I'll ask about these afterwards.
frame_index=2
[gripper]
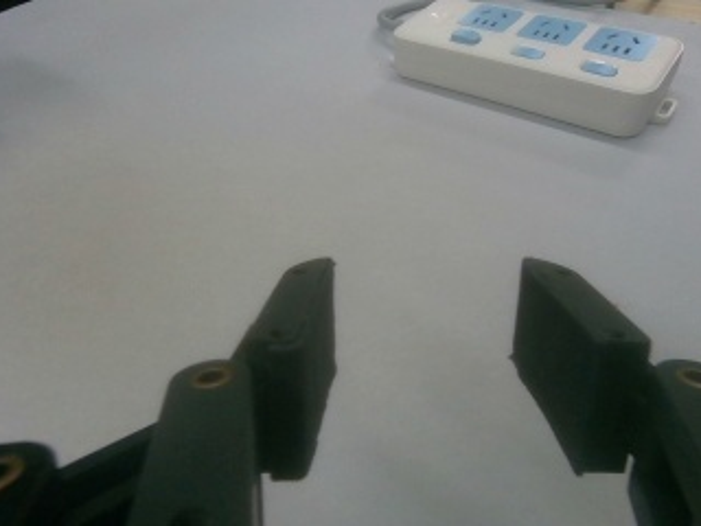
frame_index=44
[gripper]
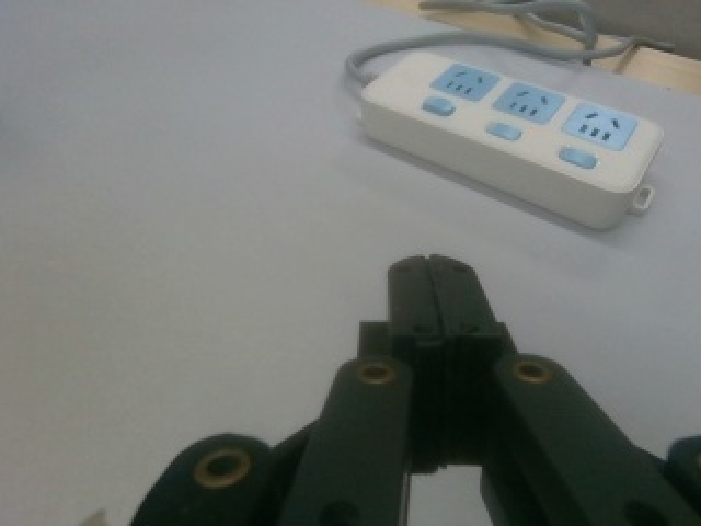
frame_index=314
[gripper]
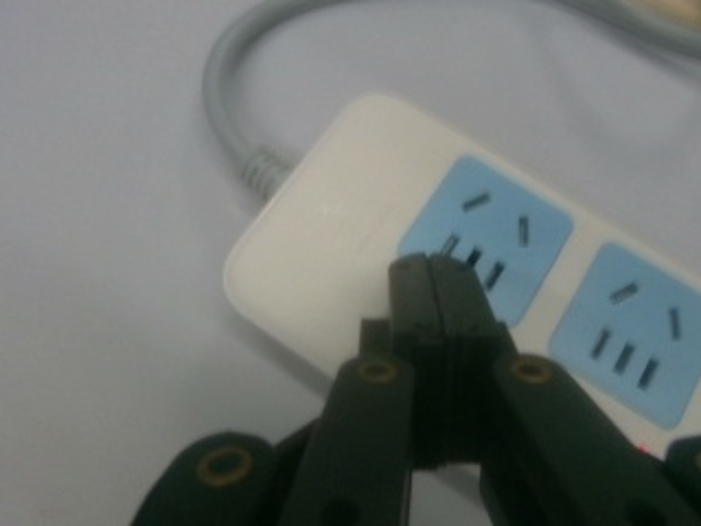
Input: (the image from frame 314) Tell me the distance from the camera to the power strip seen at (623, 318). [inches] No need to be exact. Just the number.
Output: 4
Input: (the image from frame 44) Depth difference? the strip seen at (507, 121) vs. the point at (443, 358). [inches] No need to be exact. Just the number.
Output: 7
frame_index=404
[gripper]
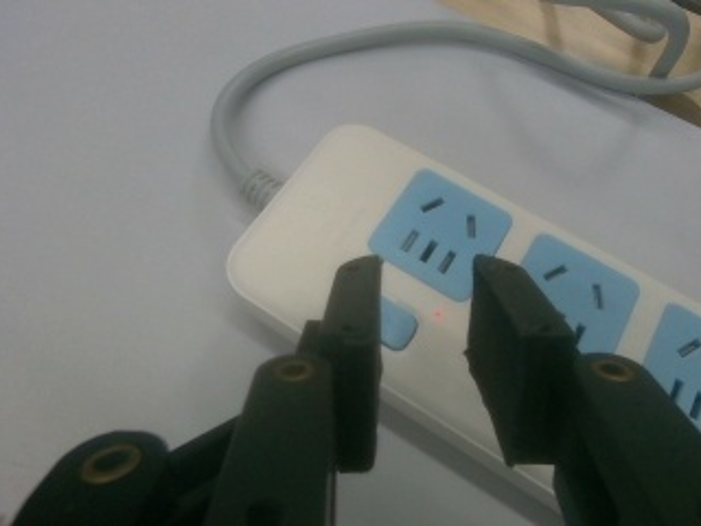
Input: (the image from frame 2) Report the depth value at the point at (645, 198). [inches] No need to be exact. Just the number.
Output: 9
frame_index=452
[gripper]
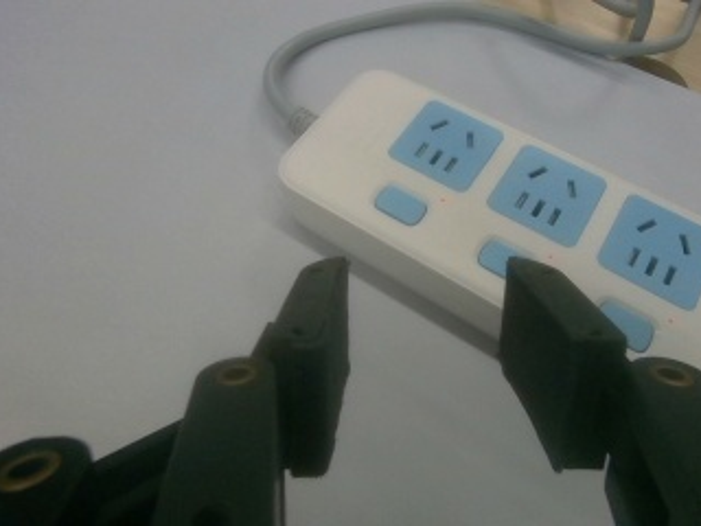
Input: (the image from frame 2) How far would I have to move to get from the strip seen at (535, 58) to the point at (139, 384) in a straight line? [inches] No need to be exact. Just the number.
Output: 10
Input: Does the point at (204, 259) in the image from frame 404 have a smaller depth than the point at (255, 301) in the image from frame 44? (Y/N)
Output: Y.
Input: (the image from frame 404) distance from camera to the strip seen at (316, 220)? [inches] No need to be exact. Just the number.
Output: 6
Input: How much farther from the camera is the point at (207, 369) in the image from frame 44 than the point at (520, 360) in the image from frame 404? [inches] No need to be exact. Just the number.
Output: 6
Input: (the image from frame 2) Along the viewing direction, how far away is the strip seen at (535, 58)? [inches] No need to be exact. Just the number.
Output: 11
